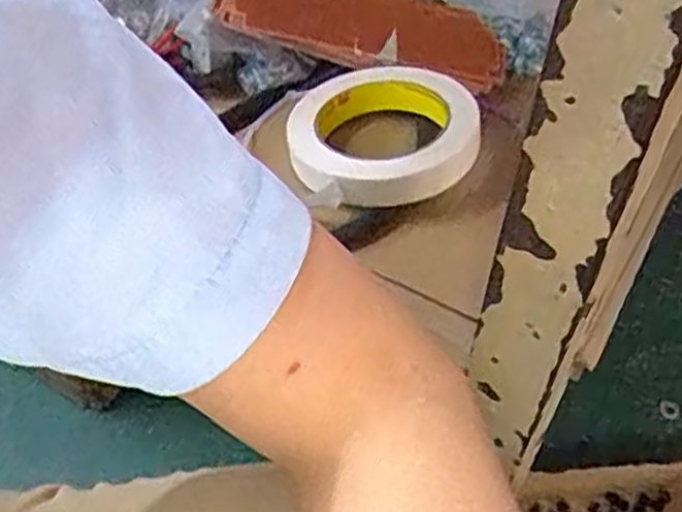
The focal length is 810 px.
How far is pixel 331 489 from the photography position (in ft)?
0.779

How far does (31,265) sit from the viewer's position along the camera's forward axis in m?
0.213

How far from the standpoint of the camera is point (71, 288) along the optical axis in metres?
0.216

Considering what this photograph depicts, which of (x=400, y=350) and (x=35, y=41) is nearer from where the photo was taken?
(x=35, y=41)

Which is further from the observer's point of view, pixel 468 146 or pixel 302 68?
pixel 302 68

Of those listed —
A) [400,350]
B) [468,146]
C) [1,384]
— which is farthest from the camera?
[1,384]

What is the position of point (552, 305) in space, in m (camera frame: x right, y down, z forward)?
(0.085, 0.020, 0.326)

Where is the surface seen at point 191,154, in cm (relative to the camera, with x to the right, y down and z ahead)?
(-4.0, -2.7, 22.0)

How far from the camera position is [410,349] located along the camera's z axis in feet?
0.836

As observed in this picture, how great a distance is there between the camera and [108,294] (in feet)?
0.707

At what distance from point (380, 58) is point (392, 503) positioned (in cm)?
35.0

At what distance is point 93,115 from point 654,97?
163 millimetres

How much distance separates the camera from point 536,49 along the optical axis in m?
0.563

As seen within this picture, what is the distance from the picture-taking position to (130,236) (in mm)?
211

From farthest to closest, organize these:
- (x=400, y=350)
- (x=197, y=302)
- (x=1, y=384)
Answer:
1. (x=1, y=384)
2. (x=400, y=350)
3. (x=197, y=302)

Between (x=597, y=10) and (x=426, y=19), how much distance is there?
34.1 cm

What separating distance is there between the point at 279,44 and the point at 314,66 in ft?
0.105

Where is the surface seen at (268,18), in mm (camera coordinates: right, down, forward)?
(-46, -151, 517)

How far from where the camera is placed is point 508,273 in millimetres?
334

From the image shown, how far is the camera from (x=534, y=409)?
14.81 inches

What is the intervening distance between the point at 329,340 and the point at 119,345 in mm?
61

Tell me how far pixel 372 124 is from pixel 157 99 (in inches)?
12.17
